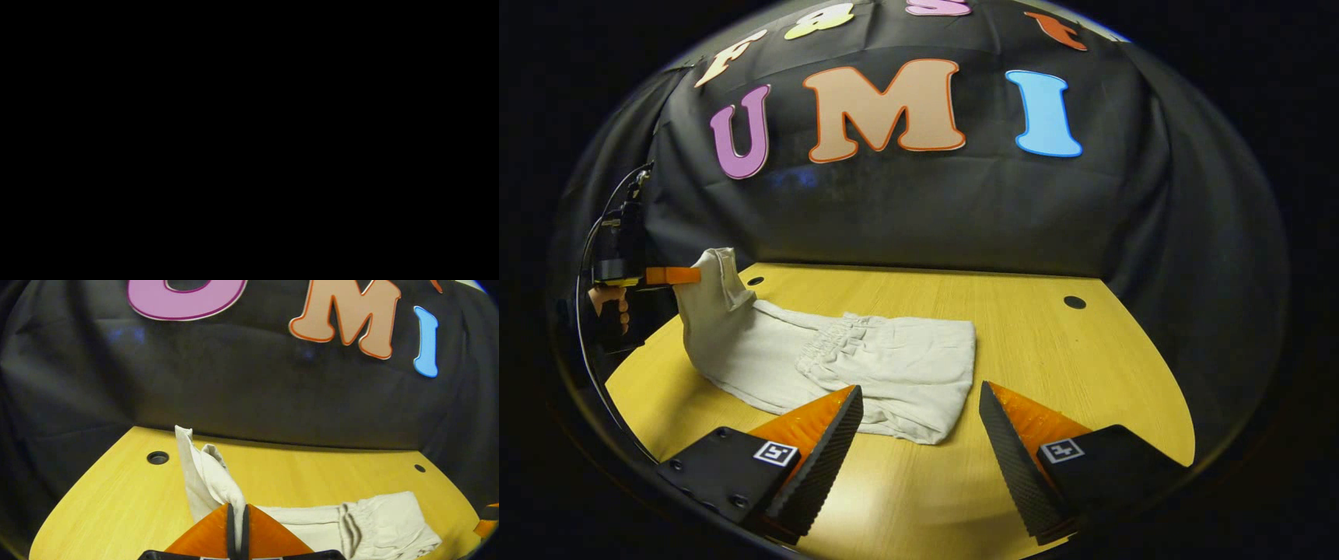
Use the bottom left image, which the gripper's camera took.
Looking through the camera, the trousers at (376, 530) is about 25.8 centimetres away.
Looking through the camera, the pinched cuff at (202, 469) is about 15.7 centimetres away.
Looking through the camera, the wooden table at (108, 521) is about 22.7 centimetres away.
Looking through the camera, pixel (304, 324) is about 34.6 centimetres away.
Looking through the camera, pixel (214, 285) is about 28.8 centimetres away.
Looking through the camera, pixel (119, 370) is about 38.1 centimetres away.
